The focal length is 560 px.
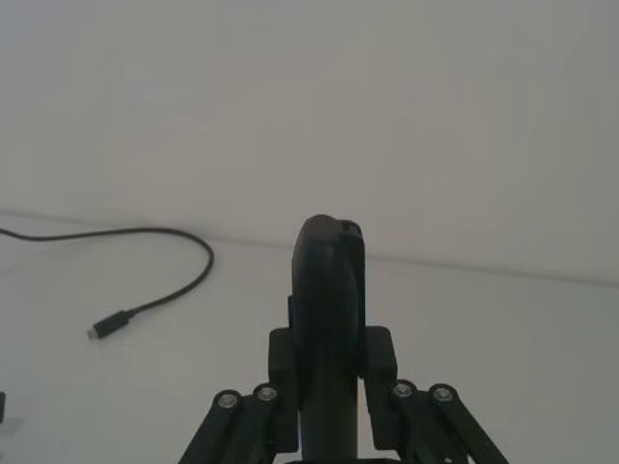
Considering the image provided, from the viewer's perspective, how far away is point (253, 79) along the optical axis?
540 millimetres

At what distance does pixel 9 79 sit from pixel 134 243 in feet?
0.73

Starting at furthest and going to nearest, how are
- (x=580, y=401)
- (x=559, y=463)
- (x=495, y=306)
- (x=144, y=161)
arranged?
(x=144, y=161) → (x=495, y=306) → (x=580, y=401) → (x=559, y=463)

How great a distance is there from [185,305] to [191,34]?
0.26 m

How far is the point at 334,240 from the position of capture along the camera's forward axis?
0.504 ft

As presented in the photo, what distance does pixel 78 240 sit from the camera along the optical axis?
0.60m

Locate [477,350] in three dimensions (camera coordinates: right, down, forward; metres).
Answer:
(0.133, 0.095, 0.440)

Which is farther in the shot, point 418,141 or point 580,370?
point 418,141

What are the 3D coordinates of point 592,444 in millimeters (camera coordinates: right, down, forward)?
(180, 135, 348)

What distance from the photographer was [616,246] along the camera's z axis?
53.7cm

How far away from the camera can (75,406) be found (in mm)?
372

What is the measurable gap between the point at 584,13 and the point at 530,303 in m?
0.25

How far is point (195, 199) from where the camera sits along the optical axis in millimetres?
618

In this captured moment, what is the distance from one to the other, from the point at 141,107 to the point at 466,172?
0.34m

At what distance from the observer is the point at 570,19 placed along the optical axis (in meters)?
0.46

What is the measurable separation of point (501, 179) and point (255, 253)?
0.26m

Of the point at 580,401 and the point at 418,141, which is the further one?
the point at 418,141

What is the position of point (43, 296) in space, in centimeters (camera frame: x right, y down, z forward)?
(-23.9, 5.8, 49.4)

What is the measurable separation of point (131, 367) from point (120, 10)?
342mm

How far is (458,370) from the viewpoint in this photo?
418 millimetres

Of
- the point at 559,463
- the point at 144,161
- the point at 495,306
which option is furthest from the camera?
the point at 144,161

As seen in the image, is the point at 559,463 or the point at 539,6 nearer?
the point at 559,463

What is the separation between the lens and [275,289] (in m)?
0.52
